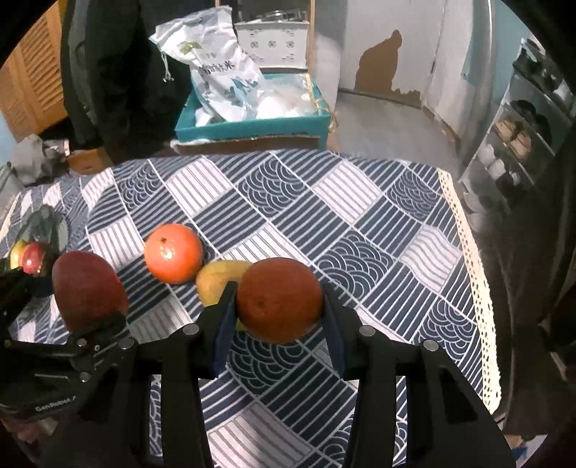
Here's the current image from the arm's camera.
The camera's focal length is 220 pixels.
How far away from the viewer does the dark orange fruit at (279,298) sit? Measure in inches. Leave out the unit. 4
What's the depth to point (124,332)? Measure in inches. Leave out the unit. 8
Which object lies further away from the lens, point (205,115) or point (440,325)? point (205,115)
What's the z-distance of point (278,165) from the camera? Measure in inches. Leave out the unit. 12
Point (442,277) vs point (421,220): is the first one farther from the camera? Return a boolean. False
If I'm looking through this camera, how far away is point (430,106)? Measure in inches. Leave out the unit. 47
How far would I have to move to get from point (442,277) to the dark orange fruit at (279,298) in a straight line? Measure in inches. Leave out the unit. 9
